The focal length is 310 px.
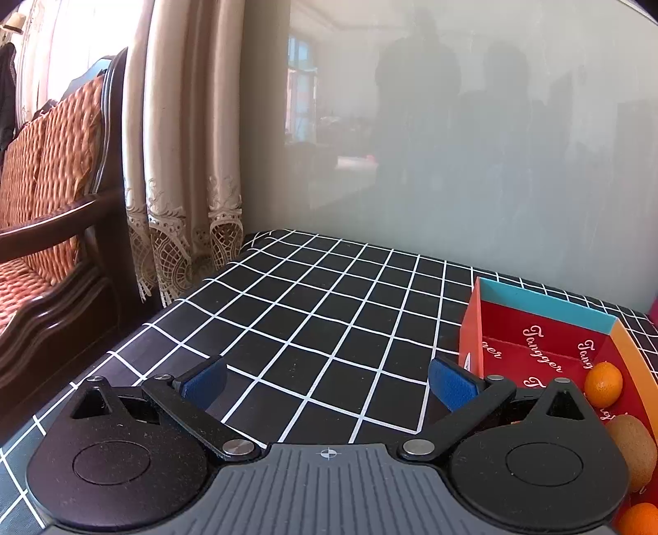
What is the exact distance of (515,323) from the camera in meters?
0.242

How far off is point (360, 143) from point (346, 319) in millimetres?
289

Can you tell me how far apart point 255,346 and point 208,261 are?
0.352 m

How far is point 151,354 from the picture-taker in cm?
21.2

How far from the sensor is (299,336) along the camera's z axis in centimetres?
25.2

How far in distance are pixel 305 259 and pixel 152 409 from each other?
31.9 centimetres

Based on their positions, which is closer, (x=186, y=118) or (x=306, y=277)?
(x=306, y=277)

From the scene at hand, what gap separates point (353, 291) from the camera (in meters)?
0.323

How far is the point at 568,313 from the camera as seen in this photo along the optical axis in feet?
0.715

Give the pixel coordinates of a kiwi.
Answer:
(633,451)

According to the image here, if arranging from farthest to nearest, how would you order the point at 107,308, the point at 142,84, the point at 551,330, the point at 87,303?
the point at 107,308, the point at 87,303, the point at 142,84, the point at 551,330

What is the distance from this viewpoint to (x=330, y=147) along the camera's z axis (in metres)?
0.449

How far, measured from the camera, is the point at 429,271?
0.377 m

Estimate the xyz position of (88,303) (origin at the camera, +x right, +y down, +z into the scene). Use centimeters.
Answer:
(-47.2, 3.9, 46.6)

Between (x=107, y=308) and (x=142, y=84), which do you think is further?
(x=107, y=308)

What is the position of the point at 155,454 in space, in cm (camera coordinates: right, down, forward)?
(-3.8, 3.7, 5.1)

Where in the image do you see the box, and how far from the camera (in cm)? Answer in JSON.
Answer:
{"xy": [547, 313], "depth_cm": 22.7}

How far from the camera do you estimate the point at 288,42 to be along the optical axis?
38.6 cm

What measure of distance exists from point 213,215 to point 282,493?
0.496 metres
